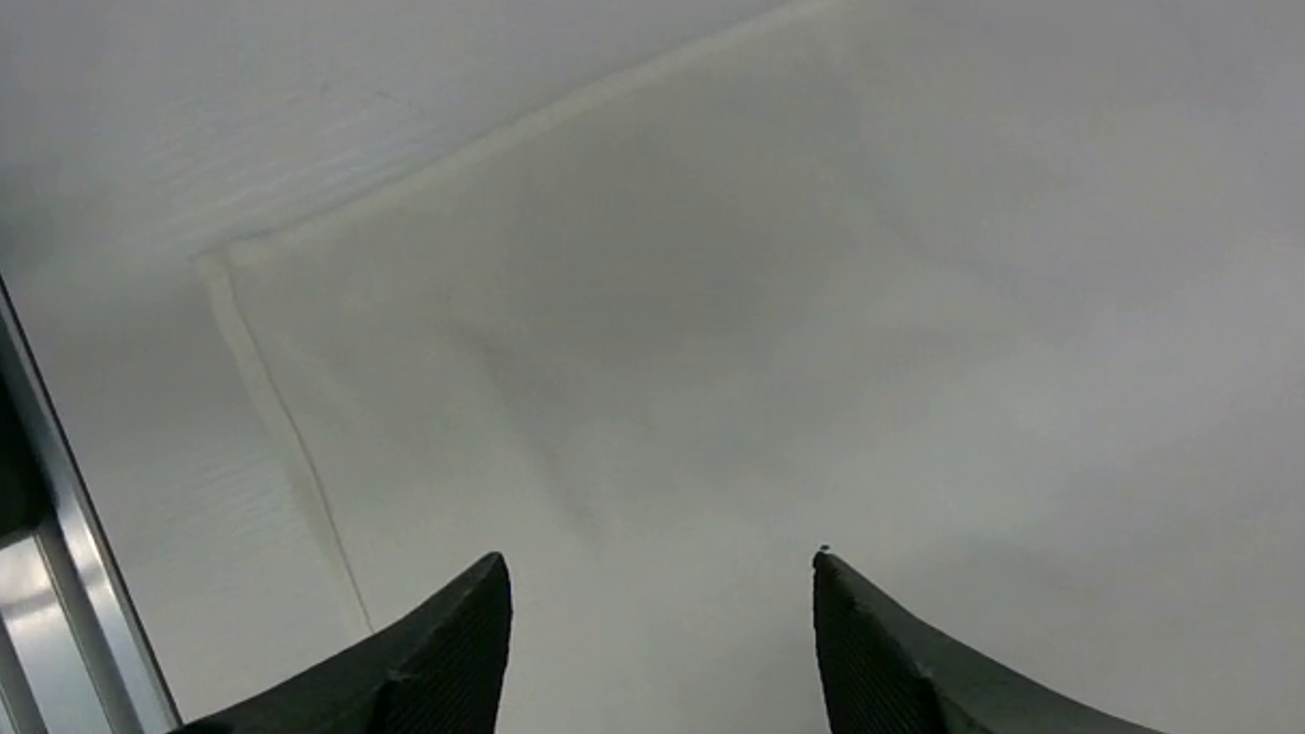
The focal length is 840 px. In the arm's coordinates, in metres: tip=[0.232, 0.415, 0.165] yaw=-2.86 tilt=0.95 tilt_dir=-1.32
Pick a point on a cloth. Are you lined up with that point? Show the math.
Cloth: at (949, 271)
Where the gripper would land if lowered vertically: (641, 528)
Offset right in the image ≈ 0.114 m
Offset up in the image ≈ 0.094 m
Image right, in the arm's axes = (cos(yaw), sin(yaw)) = (cos(-2.86), sin(-2.86)) = (-0.961, -0.278)
Image up, in the arm's axes = (-sin(yaw), cos(yaw)) = (0.278, -0.961)
Move = offset right × image right + offset up × image up = 0.114 × (-0.961, -0.278) + 0.094 × (0.278, -0.961) = (-0.083, -0.122) m
Target = tip + move = (0.232, 0.415) + (-0.083, -0.122) = (0.149, 0.293) m
Length of the move = √((-0.083)² + (-0.122)²) = 0.148 m
Lined up (within 0.02 m)? 0.148 ≥ 0.02, so no
